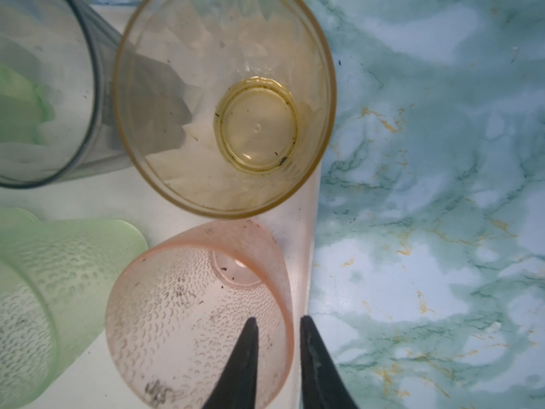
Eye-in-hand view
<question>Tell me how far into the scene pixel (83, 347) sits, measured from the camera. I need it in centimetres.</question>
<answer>11.2 cm</answer>
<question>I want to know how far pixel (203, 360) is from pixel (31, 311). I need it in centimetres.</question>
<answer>7.2 cm</answer>
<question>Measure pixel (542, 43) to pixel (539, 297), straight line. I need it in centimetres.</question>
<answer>15.4 cm</answer>
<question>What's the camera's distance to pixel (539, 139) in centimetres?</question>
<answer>13.7 cm</answer>
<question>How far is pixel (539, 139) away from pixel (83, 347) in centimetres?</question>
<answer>27.6 cm</answer>
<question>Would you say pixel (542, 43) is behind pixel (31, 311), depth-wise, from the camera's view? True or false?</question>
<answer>True</answer>
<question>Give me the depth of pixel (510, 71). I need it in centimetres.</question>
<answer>13.2 cm</answer>
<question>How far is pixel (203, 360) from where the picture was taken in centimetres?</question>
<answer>11.5 cm</answer>
